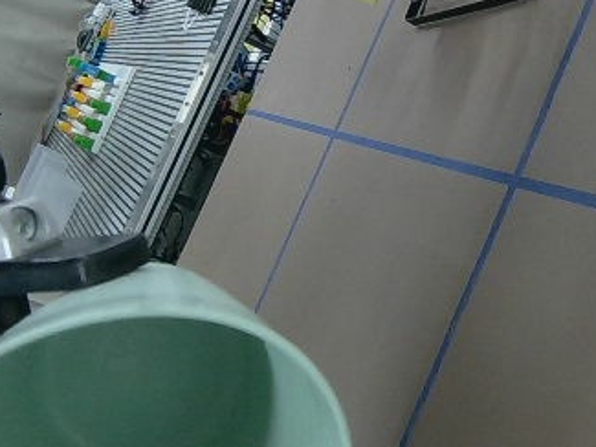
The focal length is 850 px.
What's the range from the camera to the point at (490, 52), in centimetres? Close to 80.4 cm.
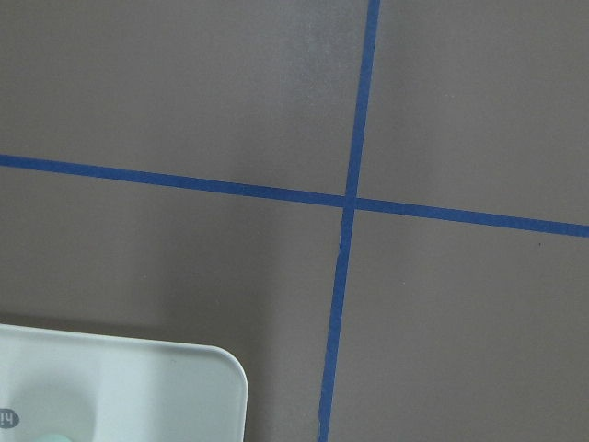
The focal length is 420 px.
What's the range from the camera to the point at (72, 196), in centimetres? Close to 37.1 cm.
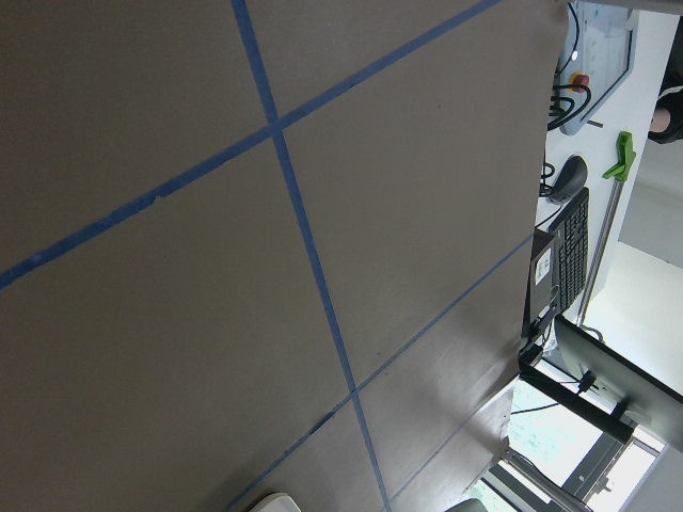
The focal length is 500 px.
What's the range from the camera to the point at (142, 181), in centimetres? Close to 33.0 cm.
